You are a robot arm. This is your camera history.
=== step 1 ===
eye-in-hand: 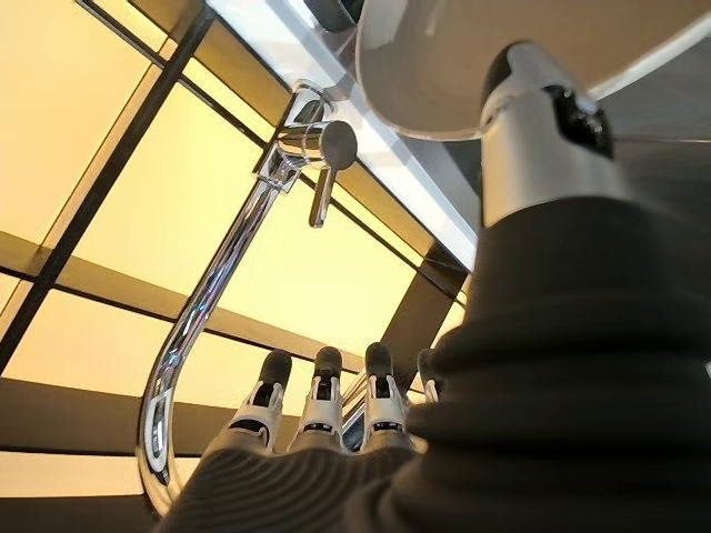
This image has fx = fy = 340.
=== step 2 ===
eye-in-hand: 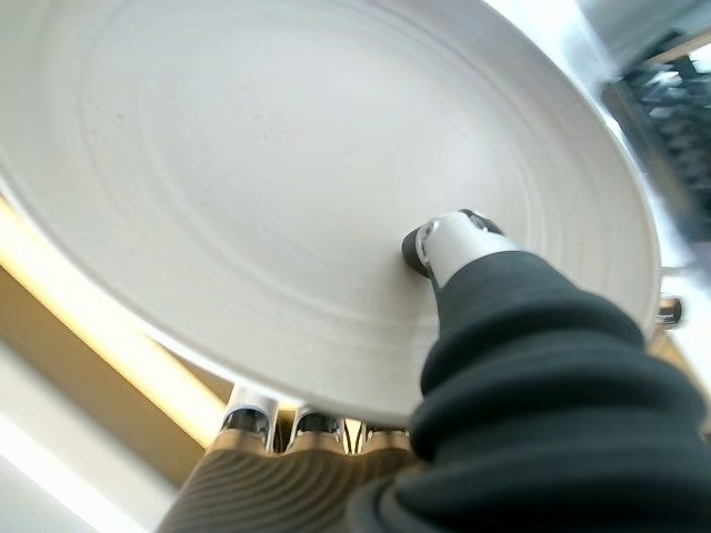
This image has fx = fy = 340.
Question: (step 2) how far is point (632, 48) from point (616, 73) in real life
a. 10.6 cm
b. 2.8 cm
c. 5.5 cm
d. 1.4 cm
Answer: b

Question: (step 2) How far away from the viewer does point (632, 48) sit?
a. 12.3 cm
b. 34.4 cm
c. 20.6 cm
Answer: b

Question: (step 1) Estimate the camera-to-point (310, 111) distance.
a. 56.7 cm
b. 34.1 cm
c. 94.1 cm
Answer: b

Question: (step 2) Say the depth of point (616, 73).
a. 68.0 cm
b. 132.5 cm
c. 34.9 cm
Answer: c

